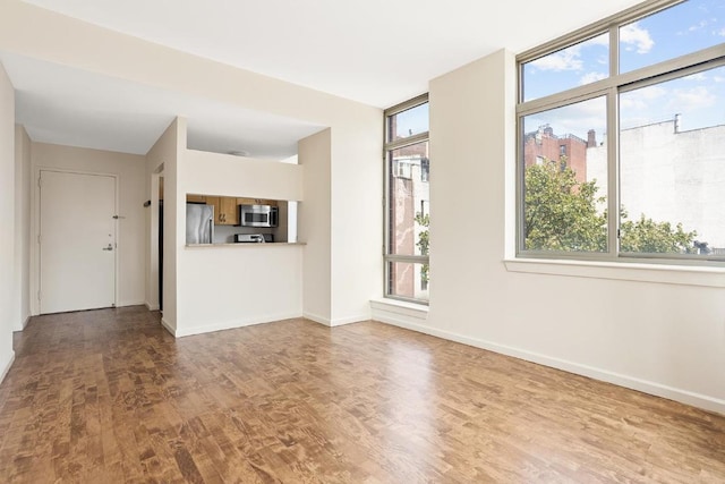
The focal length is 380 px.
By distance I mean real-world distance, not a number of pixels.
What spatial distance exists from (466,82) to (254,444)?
370 centimetres

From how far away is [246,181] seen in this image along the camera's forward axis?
15.4 ft

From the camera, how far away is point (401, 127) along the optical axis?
5.05 meters

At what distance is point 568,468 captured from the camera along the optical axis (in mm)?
1795

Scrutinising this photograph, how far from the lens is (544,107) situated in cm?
348

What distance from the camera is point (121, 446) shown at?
201 cm

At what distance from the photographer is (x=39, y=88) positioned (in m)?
3.50

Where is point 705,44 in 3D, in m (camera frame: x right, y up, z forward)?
(2.38, 1.37, 2.62)

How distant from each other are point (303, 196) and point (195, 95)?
74.5 inches

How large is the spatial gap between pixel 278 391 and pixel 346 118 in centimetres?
344

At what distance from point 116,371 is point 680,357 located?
4.24 m

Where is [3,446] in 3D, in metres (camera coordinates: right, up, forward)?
(-1.89, -1.07, 2.00)

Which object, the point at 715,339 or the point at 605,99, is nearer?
the point at 715,339

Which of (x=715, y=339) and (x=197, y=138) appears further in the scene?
(x=197, y=138)

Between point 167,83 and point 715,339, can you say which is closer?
point 715,339

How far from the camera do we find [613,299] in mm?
2871

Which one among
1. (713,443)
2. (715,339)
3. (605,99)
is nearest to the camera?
(713,443)

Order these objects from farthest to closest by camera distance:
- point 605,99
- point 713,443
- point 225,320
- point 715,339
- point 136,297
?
point 136,297 > point 225,320 > point 605,99 > point 715,339 > point 713,443

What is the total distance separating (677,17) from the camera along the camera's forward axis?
2.76 m

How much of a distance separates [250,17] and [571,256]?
335 centimetres

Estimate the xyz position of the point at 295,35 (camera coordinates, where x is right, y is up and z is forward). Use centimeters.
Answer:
(-60, 182, 335)

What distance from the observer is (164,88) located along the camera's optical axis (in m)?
3.55

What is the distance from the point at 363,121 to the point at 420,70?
3.84 ft
